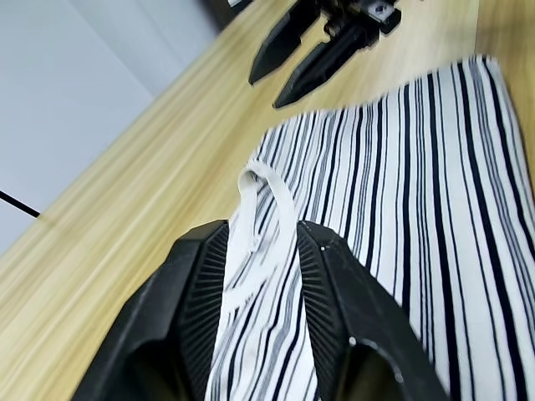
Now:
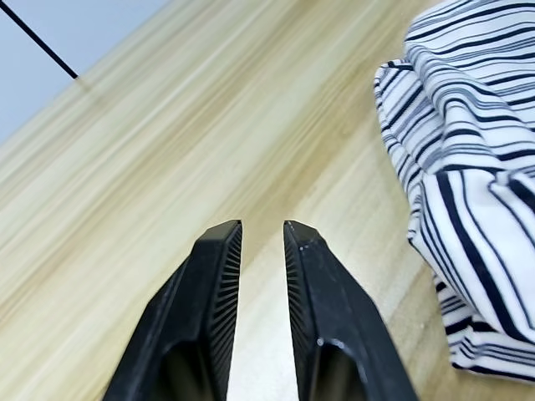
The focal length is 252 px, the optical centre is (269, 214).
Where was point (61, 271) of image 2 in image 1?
out of view
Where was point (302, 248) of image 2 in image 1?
on the gripper
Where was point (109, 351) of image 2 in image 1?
out of view
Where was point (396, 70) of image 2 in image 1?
moved
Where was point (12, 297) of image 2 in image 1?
out of view
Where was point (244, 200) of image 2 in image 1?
out of view
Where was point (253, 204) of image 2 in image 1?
out of view
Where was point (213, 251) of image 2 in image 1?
on the gripper
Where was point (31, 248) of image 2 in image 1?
out of view
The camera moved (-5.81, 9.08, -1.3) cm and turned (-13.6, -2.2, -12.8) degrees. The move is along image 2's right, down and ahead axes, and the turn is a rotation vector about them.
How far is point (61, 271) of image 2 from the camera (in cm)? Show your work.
In image 1: out of view, so can't triangulate
Depth by eye ≈ 24.9 cm
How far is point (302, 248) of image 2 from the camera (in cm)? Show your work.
In image 1: it moves with the camera, so can't triangulate
Depth by eye ≈ 7.0 cm
